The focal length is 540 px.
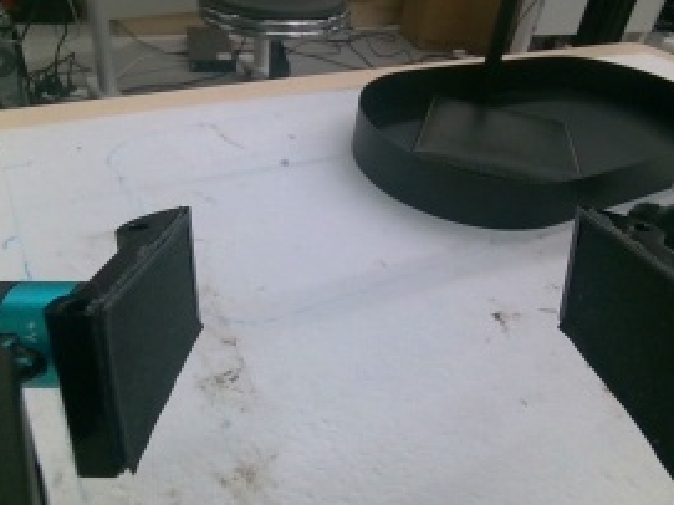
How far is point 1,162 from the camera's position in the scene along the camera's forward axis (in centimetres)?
29.1

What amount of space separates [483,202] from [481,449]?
0.135m

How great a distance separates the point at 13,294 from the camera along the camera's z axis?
79mm

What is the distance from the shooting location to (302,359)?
0.681 feet

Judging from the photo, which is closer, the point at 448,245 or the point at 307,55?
the point at 448,245

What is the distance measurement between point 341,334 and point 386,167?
115mm

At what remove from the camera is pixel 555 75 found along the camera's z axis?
45.6 cm

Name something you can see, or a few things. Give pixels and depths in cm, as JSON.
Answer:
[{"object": "black tray", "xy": [538, 135], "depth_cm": 35.5}]

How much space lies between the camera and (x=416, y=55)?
2510 mm

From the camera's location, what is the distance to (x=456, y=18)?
251.7cm

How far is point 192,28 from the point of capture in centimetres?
224.5

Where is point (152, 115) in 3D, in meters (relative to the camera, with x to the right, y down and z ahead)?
(-0.122, -0.091, 0.354)

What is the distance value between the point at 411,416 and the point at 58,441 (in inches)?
4.58

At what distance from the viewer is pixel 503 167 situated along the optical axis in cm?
31.3

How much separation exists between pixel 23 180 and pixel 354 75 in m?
0.269

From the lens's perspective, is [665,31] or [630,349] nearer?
[630,349]

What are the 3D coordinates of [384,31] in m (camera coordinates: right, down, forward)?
(0.245, -1.149, 2.765)

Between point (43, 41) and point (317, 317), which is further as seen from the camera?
point (43, 41)
